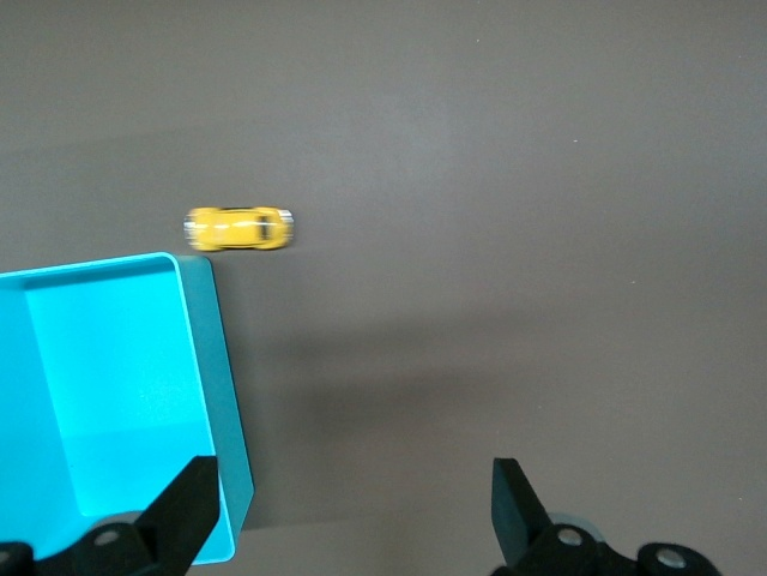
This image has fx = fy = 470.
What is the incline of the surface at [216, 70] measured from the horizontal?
0 degrees.
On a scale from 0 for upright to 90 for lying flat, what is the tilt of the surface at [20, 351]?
4 degrees.
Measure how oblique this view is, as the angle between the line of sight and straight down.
8 degrees.
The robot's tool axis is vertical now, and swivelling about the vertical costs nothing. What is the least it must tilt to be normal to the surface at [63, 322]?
1 degree.
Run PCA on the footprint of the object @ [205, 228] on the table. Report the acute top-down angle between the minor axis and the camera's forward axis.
0 degrees.
